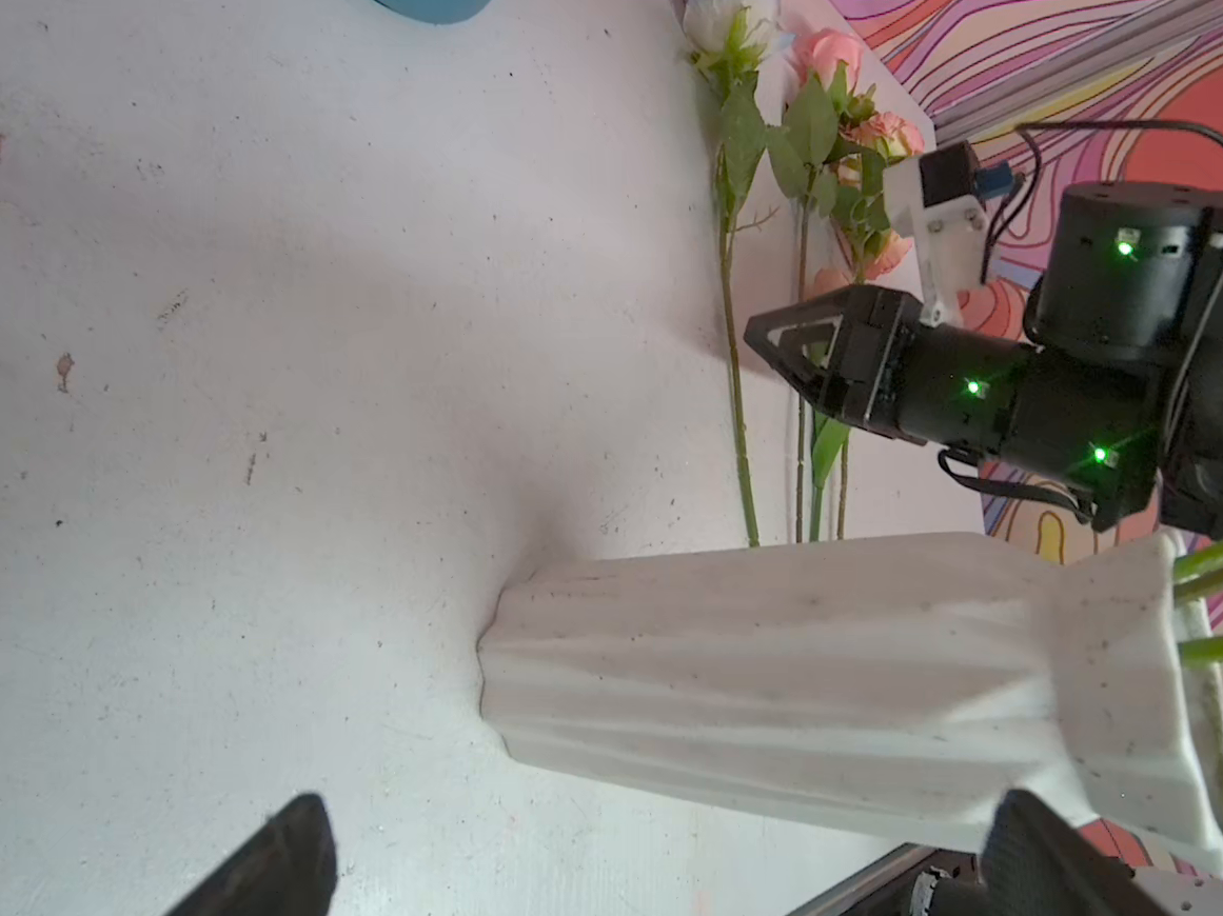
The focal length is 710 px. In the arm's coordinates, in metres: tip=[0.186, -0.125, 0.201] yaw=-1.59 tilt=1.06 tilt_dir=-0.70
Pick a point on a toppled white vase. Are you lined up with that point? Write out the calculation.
Toppled white vase: at (862, 684)
Going straight down, the gripper lands at: (193, 732)
Gap right in the image ≈ 0.095 m
Gap up in the image ≈ 0.014 m
Image right, in the arm's axes = (cos(yaw), sin(yaw)) = (cos(-1.59), sin(-1.59)) = (-0.019, -1.000)
Image up, in the arm's axes = (-sin(yaw), cos(yaw)) = (1.000, -0.019)
Move = gap right × image right + gap up × image up = 0.095 × (-0.019, -1.000) + 0.014 × (1.000, -0.019) = (0.012, -0.095) m
Goal = tip + move = (0.186, -0.125) + (0.012, -0.095) = (0.198, -0.220) m
Length of the move = √(0.012² + (-0.095)²) = 0.096 m
Lined up (within 0.02 m)? 0.096 ≥ 0.02, so no
